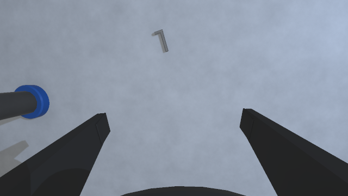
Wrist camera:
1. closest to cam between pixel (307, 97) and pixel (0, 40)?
Pixel (307, 97)
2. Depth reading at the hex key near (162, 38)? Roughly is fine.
14 inches
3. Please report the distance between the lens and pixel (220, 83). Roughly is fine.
14 inches
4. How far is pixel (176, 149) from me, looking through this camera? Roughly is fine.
15 inches
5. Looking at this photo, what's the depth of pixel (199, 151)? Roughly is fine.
15 inches
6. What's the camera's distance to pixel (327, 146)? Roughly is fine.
14 inches
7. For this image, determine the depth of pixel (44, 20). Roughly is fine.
15 inches
